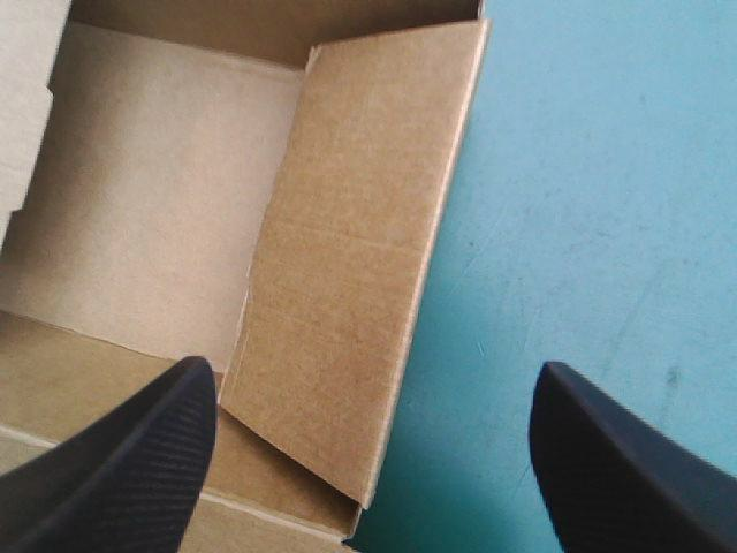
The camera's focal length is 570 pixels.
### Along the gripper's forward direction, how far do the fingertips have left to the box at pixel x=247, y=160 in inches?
8.7

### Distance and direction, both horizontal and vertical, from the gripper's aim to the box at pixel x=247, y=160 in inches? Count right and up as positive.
-2.8, +0.2

